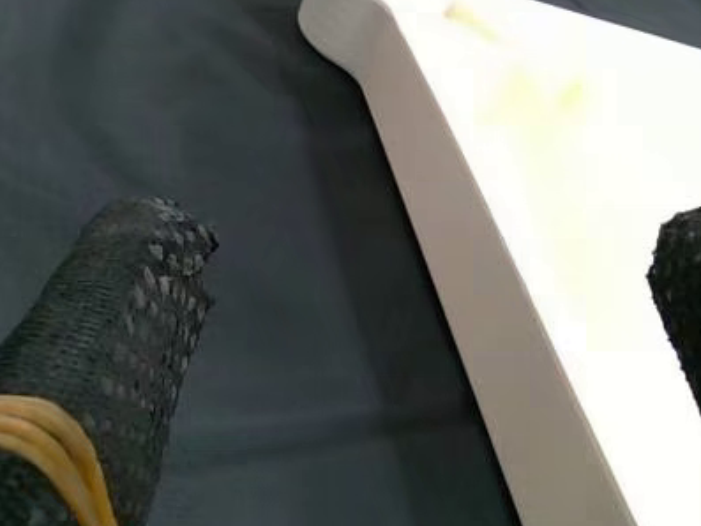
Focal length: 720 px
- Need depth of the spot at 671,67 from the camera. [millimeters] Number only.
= 328
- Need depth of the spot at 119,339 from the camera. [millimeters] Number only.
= 71
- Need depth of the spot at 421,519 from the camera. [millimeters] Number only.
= 178
